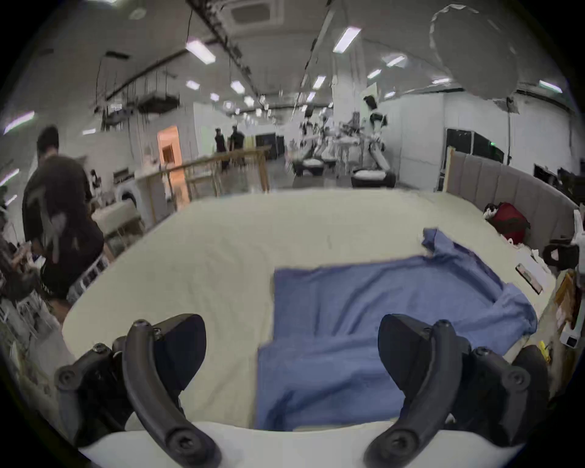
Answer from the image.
Camera distance of the surface at x=385, y=122? Give it in meters.
The image puts the surface at x=385, y=122 at a depth of 1.92 metres.
What's nearer the camera in this picture, the surface at x=281, y=320 or the surface at x=406, y=131?
Depth-wise, of the surface at x=281, y=320 and the surface at x=406, y=131, the nearer is the surface at x=281, y=320.
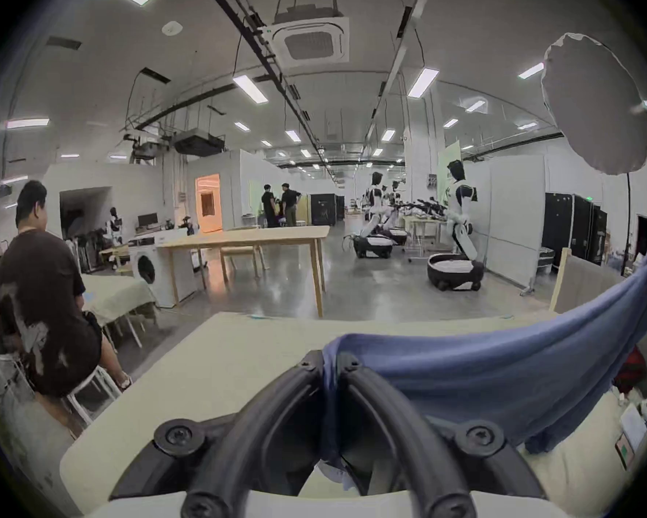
Camera distance of the surface at x=498, y=205? Give it in meters.
The image puts the surface at x=498, y=205 at a depth of 2.20 metres.
What's nearer the camera in this picture, the surface at x=441, y=234 or the surface at x=313, y=302?
Depth-wise, of the surface at x=441, y=234 and the surface at x=313, y=302, the nearer is the surface at x=313, y=302.
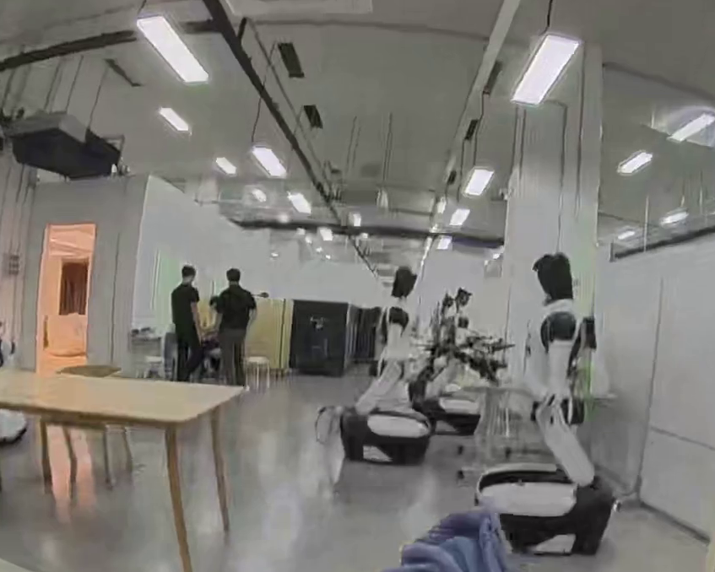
Camera distance of the surface at x=627, y=138? Give it in meters.
The image puts the surface at x=627, y=138 at a depth of 6.53 metres.
What's nearer the camera in this picture, the surface at x=641, y=291 or the surface at x=133, y=327?
Depth-wise, of the surface at x=641, y=291 and the surface at x=133, y=327, the nearer is the surface at x=641, y=291.
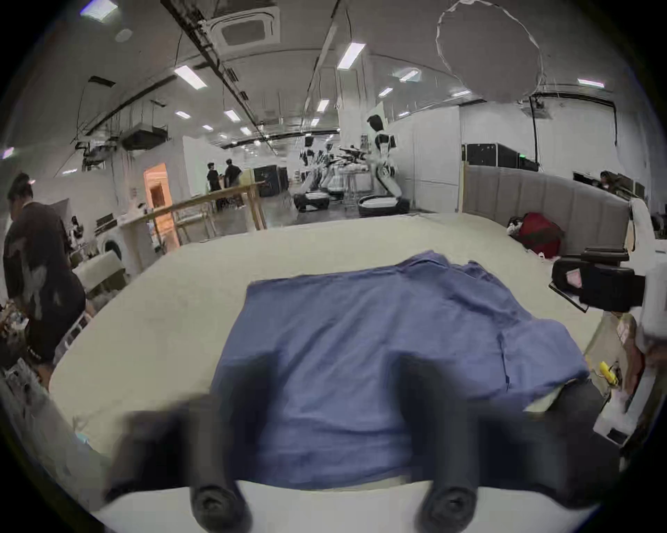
Camera distance of the surface at x=459, y=359? Give it in meters.
The image puts the surface at x=459, y=359 at a depth of 0.25 metres.
What's nearer the camera in this picture, the surface at x=416, y=192 or the surface at x=182, y=142?
Depth-wise, of the surface at x=416, y=192 and the surface at x=182, y=142, the nearer is the surface at x=416, y=192.
